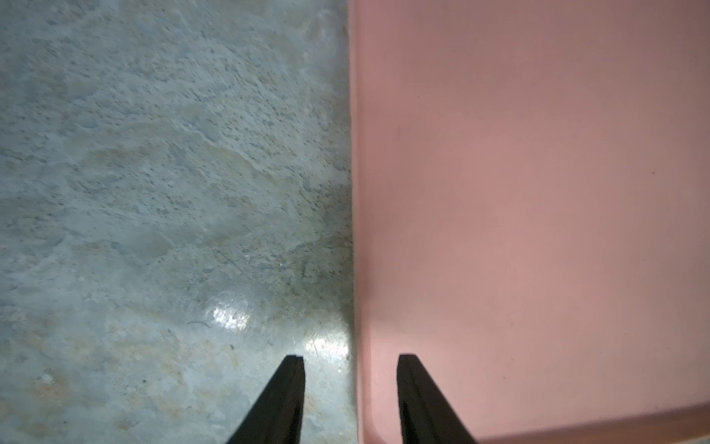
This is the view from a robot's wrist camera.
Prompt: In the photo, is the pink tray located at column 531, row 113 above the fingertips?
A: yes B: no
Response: A: yes

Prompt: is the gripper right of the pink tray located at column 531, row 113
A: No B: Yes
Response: A: No

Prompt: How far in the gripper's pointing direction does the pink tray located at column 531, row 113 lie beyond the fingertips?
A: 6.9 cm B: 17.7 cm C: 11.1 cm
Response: A: 6.9 cm

